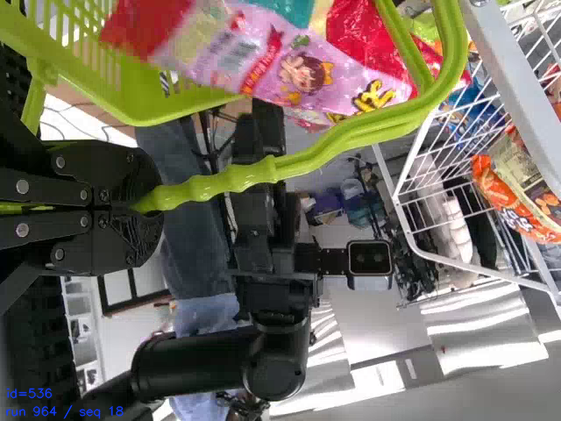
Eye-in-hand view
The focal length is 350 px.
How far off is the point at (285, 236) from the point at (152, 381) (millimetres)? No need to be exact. Best guess: 286 mm.
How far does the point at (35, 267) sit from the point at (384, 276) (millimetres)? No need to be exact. I get 275 mm.
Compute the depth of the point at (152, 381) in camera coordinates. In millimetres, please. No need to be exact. The camera is 431 mm from the point at (152, 381).
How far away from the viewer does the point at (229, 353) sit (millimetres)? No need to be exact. It's roughly 417 mm from the lens.
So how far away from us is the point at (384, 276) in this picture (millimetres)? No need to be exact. Maybe 318 mm.
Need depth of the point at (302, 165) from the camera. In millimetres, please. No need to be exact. About 159 mm from the camera.
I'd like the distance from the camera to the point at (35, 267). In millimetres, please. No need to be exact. Depth: 112 mm.
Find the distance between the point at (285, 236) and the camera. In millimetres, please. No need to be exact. Roughly 304 mm from the viewpoint.
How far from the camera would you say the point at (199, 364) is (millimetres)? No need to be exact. I'd say 421 mm.
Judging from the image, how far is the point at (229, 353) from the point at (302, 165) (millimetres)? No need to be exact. Close to 333 mm.
